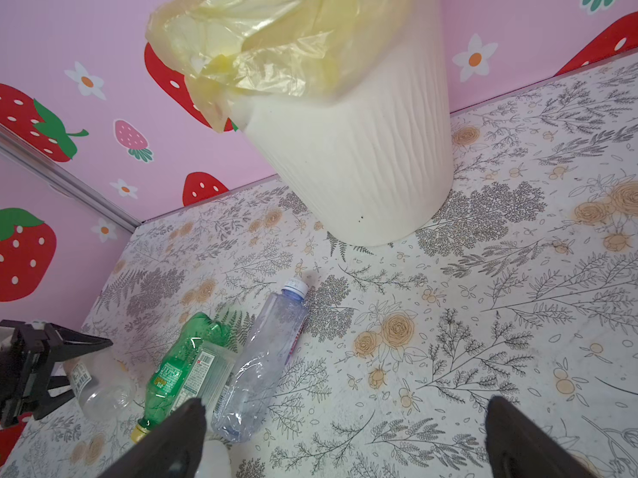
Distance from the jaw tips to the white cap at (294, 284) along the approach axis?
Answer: 10.4 inches
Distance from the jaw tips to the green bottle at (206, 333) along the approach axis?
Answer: 9.8 inches
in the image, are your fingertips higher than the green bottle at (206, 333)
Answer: no
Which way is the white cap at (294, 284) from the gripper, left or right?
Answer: left
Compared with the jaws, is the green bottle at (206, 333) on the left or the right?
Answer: left
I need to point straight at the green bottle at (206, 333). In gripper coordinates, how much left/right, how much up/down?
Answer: left 7.5 inches, then down 7.4 inches
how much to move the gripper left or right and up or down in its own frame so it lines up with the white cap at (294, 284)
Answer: left 2.5 inches, then down 4.8 inches
